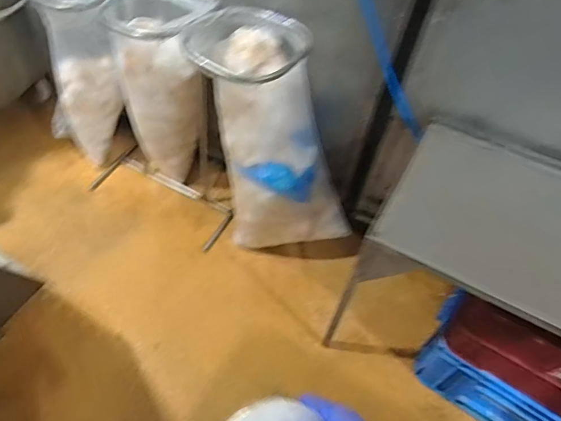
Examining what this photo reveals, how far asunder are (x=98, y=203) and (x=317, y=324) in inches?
40.05

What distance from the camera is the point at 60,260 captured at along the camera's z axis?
1.582 m

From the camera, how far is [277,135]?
52.09 inches

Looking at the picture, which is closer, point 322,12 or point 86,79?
point 322,12

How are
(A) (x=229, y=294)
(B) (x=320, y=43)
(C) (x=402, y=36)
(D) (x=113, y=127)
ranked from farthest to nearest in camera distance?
1. (D) (x=113, y=127)
2. (A) (x=229, y=294)
3. (B) (x=320, y=43)
4. (C) (x=402, y=36)

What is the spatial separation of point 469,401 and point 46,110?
82.93 inches

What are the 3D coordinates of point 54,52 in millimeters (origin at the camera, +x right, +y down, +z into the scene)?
(-806, -562, 1467)

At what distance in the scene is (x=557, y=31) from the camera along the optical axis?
129.1 cm

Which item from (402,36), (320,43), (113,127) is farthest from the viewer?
(113,127)

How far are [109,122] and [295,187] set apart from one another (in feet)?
2.851

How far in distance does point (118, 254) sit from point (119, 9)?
899 millimetres

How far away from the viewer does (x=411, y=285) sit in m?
1.641

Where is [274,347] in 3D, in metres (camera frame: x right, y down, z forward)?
(-0.022, 0.436, 1.419)

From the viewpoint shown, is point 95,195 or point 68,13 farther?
point 95,195

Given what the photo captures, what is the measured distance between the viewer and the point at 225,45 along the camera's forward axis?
1.268 meters

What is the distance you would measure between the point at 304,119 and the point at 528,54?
73.4 cm

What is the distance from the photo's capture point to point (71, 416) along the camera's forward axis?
1259mm

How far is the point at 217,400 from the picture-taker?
132.7cm

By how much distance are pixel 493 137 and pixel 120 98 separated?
4.125 feet

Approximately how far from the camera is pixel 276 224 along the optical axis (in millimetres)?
1568

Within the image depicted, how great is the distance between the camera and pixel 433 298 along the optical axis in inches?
64.41

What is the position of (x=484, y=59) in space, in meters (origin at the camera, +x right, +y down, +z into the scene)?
(0.707, -0.529, 1.583)

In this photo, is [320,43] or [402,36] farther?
[320,43]
